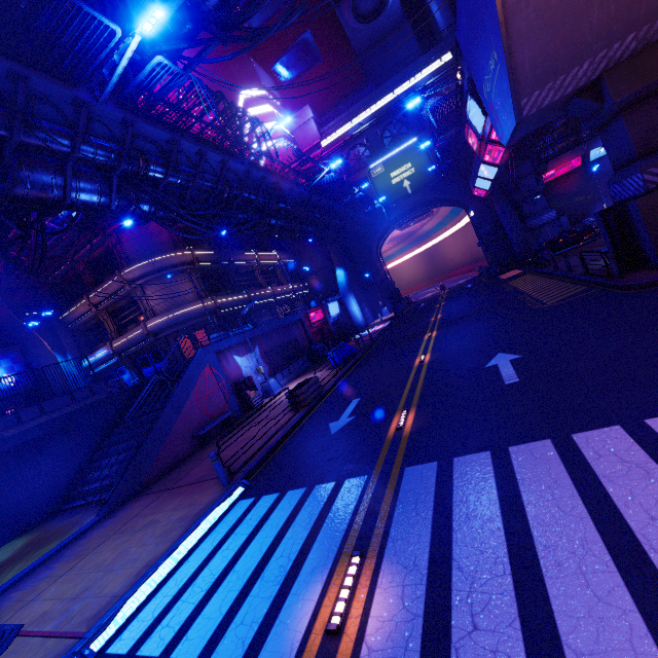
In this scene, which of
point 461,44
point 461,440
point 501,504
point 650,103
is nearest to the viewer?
point 501,504

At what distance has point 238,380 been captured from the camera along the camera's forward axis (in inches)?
790

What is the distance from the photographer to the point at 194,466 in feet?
44.3

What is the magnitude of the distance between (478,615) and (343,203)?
3071 cm

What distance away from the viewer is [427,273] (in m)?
72.4

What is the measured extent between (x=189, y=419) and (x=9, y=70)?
1383 cm

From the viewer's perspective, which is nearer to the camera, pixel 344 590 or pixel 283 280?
pixel 344 590

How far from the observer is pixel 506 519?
15.3ft

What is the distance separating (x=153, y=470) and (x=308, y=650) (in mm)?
12598

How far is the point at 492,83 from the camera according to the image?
547 inches

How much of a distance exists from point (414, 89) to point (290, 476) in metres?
46.3

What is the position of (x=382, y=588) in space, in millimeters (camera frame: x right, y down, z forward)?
(729, 3505, 4441)

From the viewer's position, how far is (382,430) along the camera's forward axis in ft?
30.9

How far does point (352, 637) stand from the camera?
13.0 feet

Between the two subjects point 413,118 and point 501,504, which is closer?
point 501,504

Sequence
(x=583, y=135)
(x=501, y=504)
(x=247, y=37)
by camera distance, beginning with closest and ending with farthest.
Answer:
1. (x=501, y=504)
2. (x=247, y=37)
3. (x=583, y=135)

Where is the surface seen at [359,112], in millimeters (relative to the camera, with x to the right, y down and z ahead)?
(3906, -27875, 42375)

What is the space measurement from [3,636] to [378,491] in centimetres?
842

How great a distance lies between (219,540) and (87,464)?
14.8 metres

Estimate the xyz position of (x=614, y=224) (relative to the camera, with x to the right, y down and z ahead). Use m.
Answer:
(12.01, -4.39, 13.84)

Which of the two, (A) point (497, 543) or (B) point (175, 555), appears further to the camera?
(B) point (175, 555)

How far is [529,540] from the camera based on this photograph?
4.20 m

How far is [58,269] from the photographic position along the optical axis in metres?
30.0
